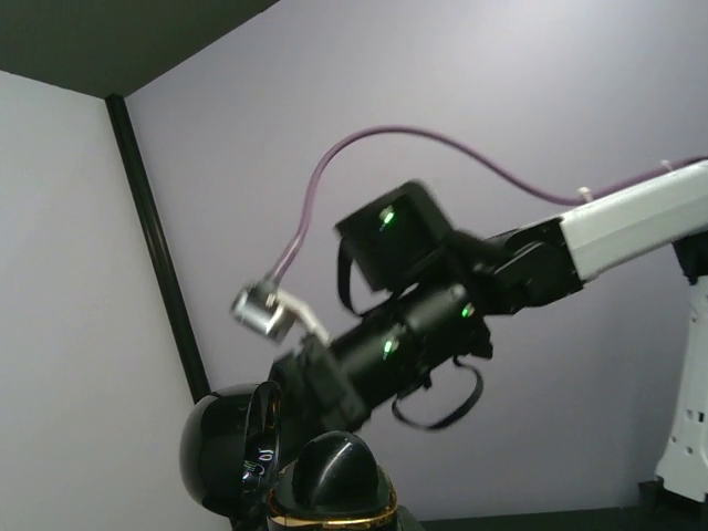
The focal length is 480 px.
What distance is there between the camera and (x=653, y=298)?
67.5 centimetres

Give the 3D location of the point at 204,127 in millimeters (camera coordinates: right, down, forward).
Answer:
(-297, -272, 939)

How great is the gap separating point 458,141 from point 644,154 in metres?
0.251

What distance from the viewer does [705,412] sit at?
0.401m

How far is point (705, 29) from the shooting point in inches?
24.78

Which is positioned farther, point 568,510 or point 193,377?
point 193,377

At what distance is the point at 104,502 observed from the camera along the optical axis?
0.719 m

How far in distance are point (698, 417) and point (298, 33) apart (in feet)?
2.604

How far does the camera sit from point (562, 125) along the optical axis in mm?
700

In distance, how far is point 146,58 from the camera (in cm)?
92.6

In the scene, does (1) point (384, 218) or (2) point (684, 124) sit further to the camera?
(2) point (684, 124)

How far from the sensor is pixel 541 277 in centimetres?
32.7

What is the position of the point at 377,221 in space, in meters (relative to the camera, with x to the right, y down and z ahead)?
(0.016, -0.029, 0.325)

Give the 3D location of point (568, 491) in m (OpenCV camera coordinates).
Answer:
(0.321, 0.340, 0.731)

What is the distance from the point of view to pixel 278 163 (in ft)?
2.885

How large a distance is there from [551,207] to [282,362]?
53.8 centimetres

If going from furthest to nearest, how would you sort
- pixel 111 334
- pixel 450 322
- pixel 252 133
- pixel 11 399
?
pixel 252 133
pixel 111 334
pixel 11 399
pixel 450 322

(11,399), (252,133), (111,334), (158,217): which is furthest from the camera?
(158,217)

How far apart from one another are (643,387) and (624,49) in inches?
18.31

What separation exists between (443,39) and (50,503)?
89.4cm

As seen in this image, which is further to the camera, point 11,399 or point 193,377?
point 193,377

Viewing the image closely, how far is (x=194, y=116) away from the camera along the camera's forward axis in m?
0.947

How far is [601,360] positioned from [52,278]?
85.6cm
